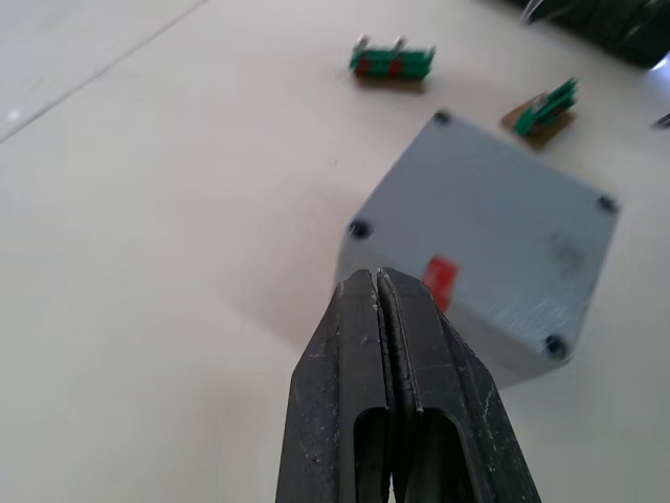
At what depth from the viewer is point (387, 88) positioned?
0.789 feet

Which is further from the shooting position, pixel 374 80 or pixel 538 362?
pixel 374 80

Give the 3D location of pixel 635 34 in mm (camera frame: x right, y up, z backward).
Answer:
(192, 138, -260)

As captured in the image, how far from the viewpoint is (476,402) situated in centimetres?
6.0

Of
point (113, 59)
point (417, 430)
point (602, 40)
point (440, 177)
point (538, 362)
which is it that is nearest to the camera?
point (417, 430)

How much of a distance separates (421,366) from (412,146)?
10.2cm

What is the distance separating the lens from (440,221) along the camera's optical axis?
5.19 inches

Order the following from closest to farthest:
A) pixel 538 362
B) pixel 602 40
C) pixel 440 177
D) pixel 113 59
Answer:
pixel 538 362 < pixel 440 177 < pixel 113 59 < pixel 602 40

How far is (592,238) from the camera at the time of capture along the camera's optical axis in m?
0.14

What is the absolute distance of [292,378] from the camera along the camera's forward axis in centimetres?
6.3

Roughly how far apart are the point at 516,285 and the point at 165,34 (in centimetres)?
24.1

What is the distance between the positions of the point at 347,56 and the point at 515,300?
19.2 cm

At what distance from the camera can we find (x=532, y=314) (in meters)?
0.12

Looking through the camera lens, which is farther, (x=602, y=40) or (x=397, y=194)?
(x=602, y=40)

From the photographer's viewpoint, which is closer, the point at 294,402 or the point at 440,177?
the point at 294,402

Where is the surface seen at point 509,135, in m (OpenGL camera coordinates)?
(0.098, 0.065, -0.232)

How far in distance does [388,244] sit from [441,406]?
2.86 inches

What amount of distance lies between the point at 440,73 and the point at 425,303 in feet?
0.71

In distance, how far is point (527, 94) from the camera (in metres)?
0.25

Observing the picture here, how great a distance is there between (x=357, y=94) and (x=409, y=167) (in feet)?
0.37

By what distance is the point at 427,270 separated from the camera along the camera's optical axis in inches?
4.81

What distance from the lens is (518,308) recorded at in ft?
0.39

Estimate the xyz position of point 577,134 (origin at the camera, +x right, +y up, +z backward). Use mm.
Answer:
(141, 68, -239)
